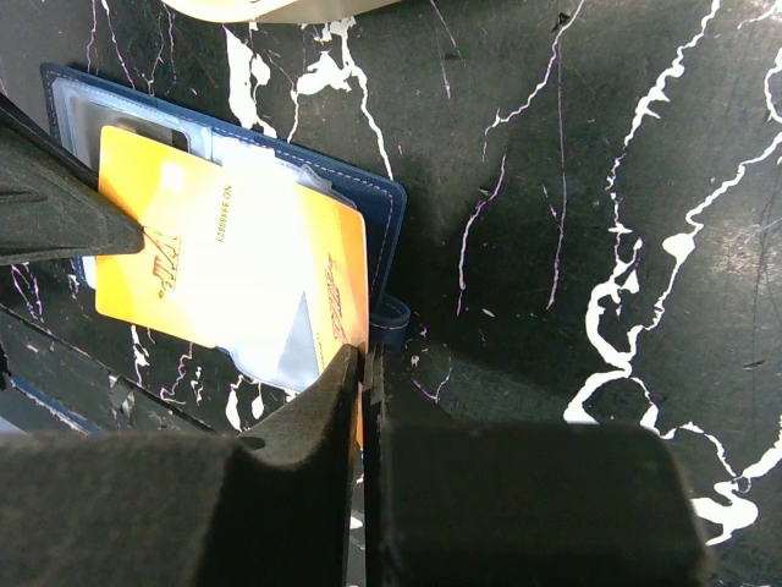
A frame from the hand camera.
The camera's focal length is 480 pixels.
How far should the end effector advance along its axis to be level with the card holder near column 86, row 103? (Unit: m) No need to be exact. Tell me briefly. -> 0.09 m from the fingertips.
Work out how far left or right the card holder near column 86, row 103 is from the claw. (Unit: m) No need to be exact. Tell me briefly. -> From here, 0.11 m left.
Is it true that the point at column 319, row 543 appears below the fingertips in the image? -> Yes.
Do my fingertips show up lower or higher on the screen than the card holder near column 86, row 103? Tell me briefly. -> The fingertips are lower in the photo.
